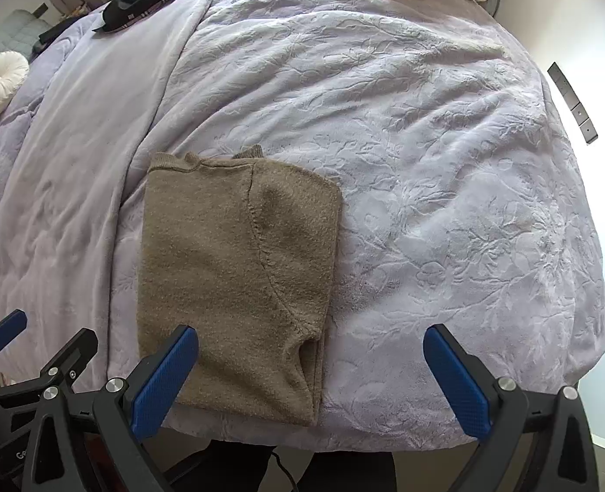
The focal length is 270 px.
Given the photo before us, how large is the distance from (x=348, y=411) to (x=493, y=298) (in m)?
0.189

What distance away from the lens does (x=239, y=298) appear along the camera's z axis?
0.243 metres

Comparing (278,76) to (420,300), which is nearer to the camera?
(420,300)

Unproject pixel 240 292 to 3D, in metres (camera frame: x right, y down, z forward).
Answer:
(-0.058, 0.043, 0.244)

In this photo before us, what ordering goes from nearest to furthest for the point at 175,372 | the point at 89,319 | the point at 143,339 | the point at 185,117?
the point at 175,372, the point at 143,339, the point at 89,319, the point at 185,117

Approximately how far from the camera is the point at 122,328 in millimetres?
283

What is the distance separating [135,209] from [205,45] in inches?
12.92

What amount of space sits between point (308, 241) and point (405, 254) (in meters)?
0.104

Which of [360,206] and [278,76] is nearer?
[360,206]

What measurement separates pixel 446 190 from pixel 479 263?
94 millimetres

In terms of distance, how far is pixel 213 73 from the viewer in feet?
1.178

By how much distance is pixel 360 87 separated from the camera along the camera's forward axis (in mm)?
323

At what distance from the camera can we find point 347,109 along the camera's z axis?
1.062 feet

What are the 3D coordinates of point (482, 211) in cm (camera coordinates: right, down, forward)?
(20.5, -4.0, 25.5)

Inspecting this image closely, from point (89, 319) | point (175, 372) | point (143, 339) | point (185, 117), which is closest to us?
point (175, 372)

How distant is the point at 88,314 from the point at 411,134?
20.05 inches

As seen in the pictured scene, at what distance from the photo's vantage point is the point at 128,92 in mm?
374

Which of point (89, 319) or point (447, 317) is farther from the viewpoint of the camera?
point (89, 319)

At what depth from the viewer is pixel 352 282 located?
0.268 metres

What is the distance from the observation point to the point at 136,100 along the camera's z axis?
369mm

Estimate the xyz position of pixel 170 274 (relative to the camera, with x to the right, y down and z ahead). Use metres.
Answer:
(-0.133, 0.028, 0.246)

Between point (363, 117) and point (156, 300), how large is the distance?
1.076ft

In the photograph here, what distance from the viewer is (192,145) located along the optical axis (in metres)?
0.334
